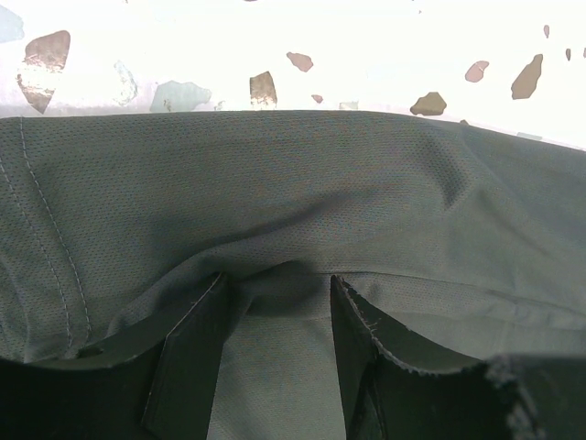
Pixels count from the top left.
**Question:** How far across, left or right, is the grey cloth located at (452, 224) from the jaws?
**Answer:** Right by 8.3cm.

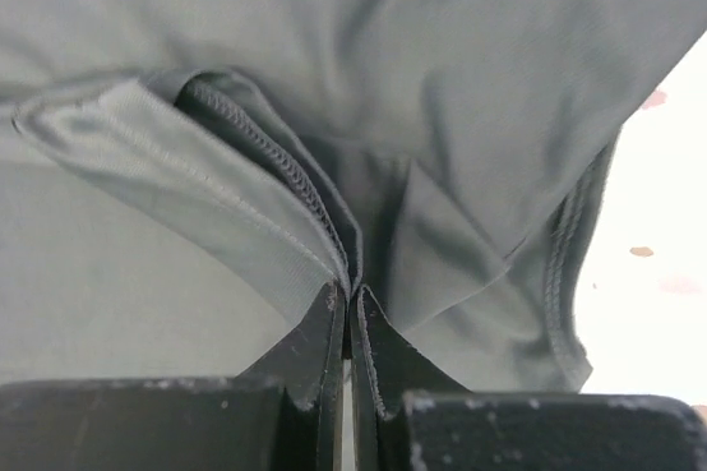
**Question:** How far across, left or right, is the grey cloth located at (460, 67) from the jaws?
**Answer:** Right by 3.6cm.

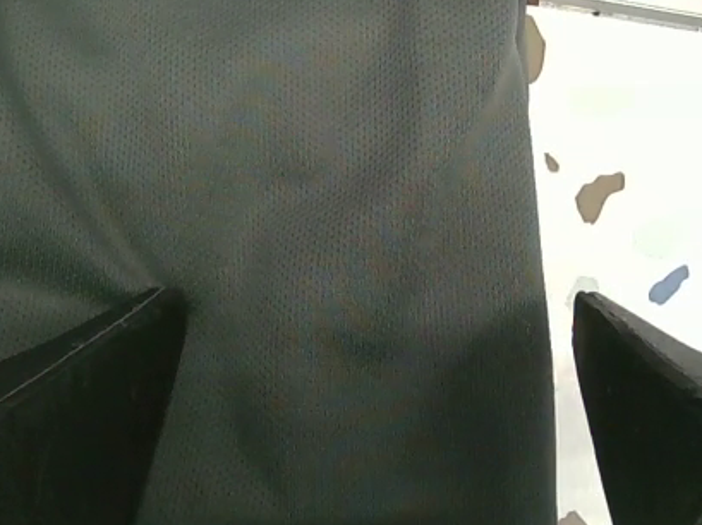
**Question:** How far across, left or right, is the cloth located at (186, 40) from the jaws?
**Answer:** Left by 4.2cm.

